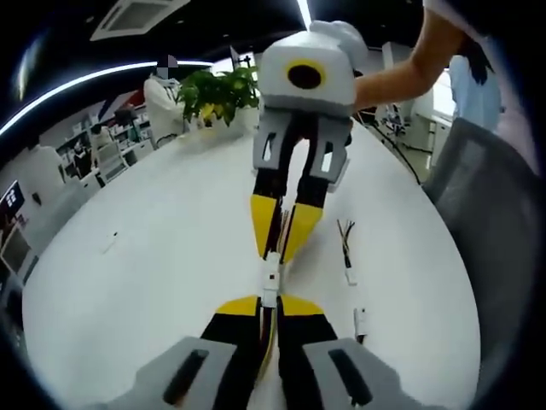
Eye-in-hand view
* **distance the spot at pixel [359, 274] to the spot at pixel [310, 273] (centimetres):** 5
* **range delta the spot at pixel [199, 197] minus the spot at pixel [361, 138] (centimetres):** -18
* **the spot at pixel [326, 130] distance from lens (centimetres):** 13
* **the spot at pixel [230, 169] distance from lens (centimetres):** 41
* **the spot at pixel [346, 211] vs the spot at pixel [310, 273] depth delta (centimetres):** 7
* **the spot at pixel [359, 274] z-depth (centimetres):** 16
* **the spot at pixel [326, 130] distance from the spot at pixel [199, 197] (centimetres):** 26
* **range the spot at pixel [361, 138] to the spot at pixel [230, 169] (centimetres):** 43
